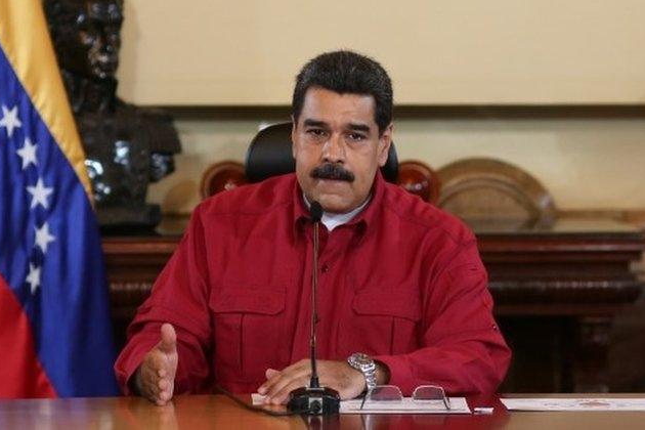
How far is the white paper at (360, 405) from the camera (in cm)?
561.7
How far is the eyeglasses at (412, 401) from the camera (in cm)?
571.9
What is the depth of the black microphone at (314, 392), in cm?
552.7
